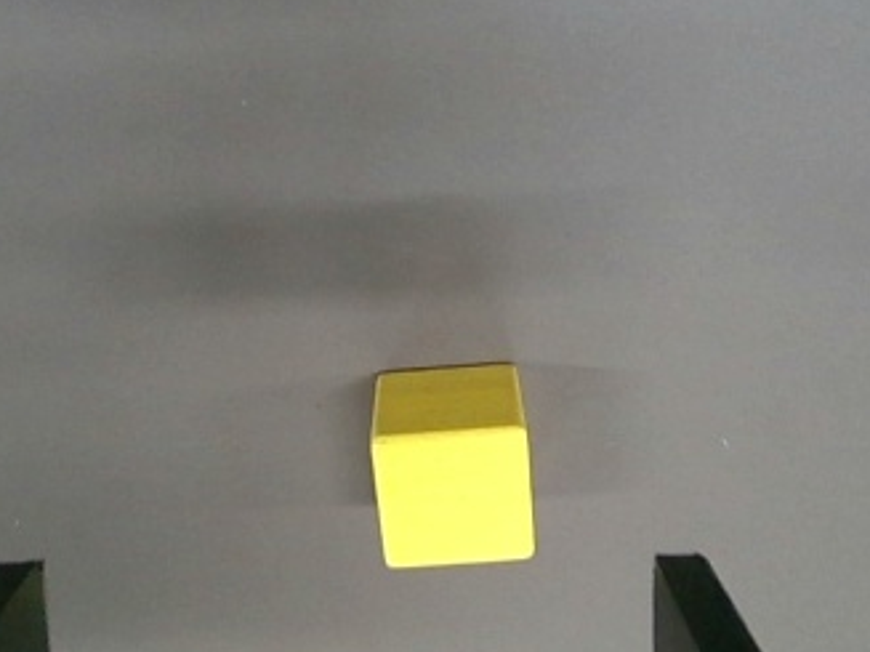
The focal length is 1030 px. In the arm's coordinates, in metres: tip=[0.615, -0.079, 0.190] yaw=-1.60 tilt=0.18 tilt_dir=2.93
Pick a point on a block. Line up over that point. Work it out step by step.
Block: at (450, 469)
Spot straight below the gripper: (399, 210)
Gap right in the image ≈ 0.017 m
Gap up in the image ≈ -0.073 m
Image right, in the arm's axes = (cos(yaw), sin(yaw)) = (cos(-1.60), sin(-1.60)) = (-0.029, -1.000)
Image up, in the arm's axes = (-sin(yaw), cos(yaw)) = (1.000, -0.029)
Move = gap right · image right + gap up · image up = 0.017 · (-0.029, -1.000) + (-0.073) · (1.000, -0.029) = (-0.073, -0.015) m
Target = tip + move = (0.615, -0.079) + (-0.073, -0.015) = (0.542, -0.094) m
Length of the move = √((-0.073)² + (-0.015)²) = 0.075 m
Lined up before the move (within 0.02 m)? 0.075 ≥ 0.02, so no
